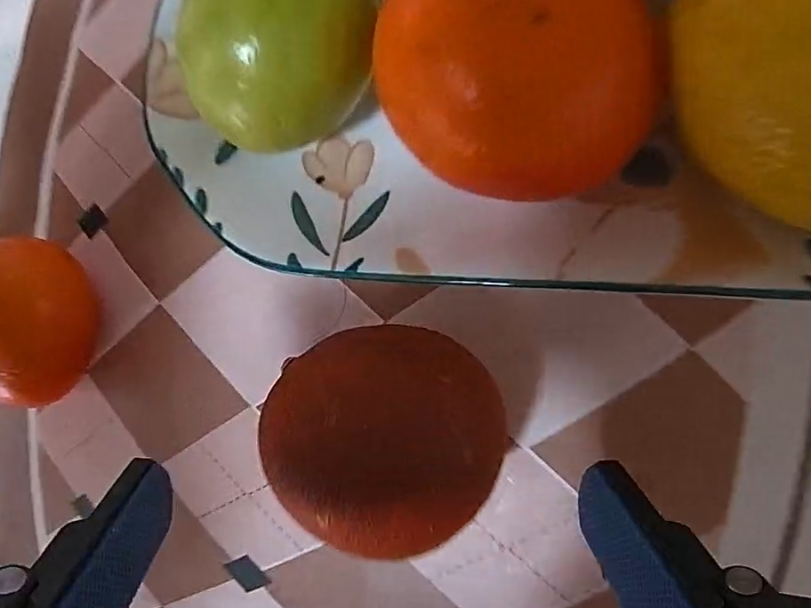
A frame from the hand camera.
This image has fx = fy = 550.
please estimate depth for the fruit plate at pixel [467, 267]
Round it. Don't use digits. -> twelve centimetres
How wide should I open the fingers to get around the loose orange at pixel [382, 440]? Round it. Don't use digits. -> five centimetres
